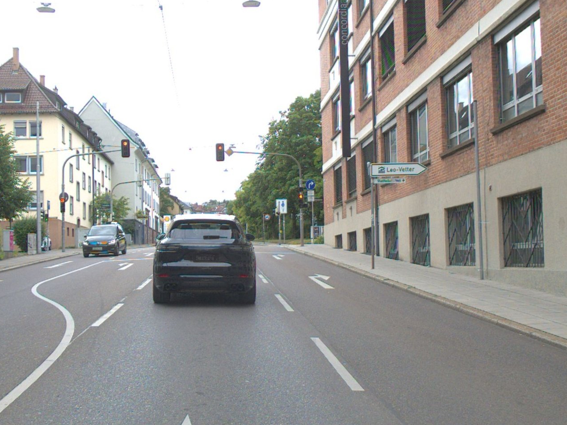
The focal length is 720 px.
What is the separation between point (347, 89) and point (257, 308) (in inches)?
878

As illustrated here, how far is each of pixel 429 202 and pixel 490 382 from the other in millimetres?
15938

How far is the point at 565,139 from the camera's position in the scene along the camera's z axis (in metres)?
14.2

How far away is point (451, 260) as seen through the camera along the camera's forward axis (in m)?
21.1

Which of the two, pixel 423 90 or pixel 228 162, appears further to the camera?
pixel 228 162

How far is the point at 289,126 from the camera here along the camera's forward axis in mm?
67184

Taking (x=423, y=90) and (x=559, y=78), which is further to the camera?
(x=423, y=90)

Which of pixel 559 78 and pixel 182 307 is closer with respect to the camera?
pixel 182 307

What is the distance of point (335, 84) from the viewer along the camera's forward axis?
39709 mm

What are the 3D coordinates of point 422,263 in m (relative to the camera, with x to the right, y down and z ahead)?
(4.61, 1.62, 24.36)

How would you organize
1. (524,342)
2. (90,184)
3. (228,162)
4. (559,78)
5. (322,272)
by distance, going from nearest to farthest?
1. (524,342)
2. (559,78)
3. (322,272)
4. (228,162)
5. (90,184)

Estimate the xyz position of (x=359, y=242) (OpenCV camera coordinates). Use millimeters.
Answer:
(3540, 1342, 34128)

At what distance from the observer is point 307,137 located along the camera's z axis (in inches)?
2596

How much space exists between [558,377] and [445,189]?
13.9 metres

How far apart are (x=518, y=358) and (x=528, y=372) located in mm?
836

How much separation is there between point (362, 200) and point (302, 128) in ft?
113

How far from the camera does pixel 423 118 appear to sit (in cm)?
2613

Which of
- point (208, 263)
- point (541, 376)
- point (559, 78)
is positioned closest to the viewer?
point (541, 376)

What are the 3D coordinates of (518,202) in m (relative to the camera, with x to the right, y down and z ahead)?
(5.26, -0.22, 16.59)

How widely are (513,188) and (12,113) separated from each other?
172 ft

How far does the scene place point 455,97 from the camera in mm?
21607

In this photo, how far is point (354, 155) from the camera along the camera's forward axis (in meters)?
35.4

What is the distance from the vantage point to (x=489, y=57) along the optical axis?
18.0 m
